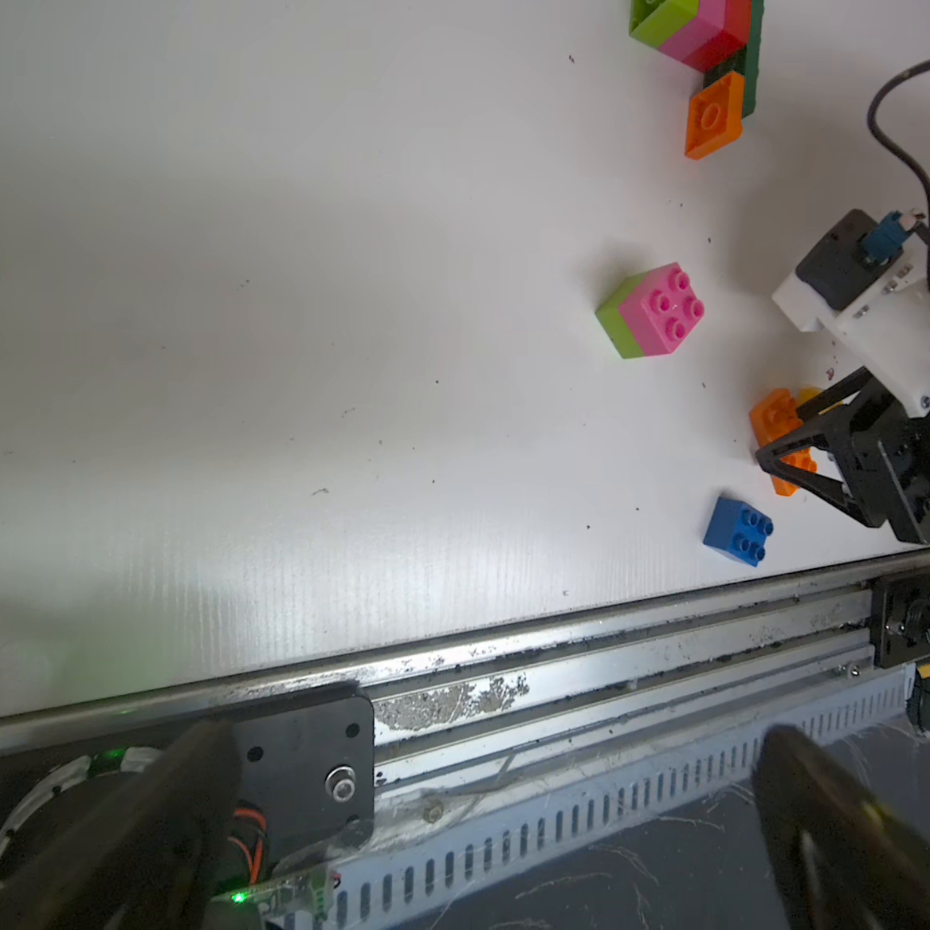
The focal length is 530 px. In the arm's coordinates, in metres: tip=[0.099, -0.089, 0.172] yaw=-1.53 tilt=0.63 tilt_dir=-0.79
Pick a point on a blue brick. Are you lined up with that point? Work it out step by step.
Blue brick: pixel (740, 526)
Spot straight below the gripper: (323, 550)
Offset right in the picture ≈ 0.246 m
Offset up in the picture ≈ -0.009 m (measured in the arm's xy plane; from this camera angle, the point appears above the landing spot)
Picture right, in the arm's axes = (cos(yaw), sin(yaw)) = (cos(-1.53), sin(-1.53)) = (0.041, -0.999)
Picture up, in the arm's axes = (-sin(yaw), cos(yaw)) = (0.999, 0.041)
Move = offset right × picture right + offset up × picture up = 0.246 × (0.041, -0.999) + (-0.009) × (0.999, 0.041) = (0.001, -0.246) m
Goal = tip + move = (0.099, -0.089) + (0.001, -0.246) = (0.100, -0.335) m
Distance to move = √(0.001² + (-0.246)²) = 0.246 m
Lined up (within 0.02 m)? 0.246 ≥ 0.02, so no
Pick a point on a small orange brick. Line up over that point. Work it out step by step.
Small orange brick: pixel (714, 127)
Spot straight below the gripper: (323, 550)
Offset right in the picture ≈ 0.212 m
Offset up in the picture ≈ 0.207 m
Picture right, in the arm's axes = (cos(yaw), sin(yaw)) = (cos(-1.53), sin(-1.53)) = (0.041, -0.999)
Picture up, in the arm's axes = (-sin(yaw), cos(yaw)) = (0.999, 0.041)
Move = offset right × picture right + offset up × picture up = 0.212 × (0.041, -0.999) + 0.207 × (0.999, 0.041) = (0.215, -0.203) m
Goal = tip + move = (0.099, -0.089) + (0.215, -0.203) = (0.314, -0.292) m
Distance to move = √(0.215² + (-0.203)²) = 0.296 m
Lined up already (within 0.02 m)? 0.296 ≥ 0.02, so no
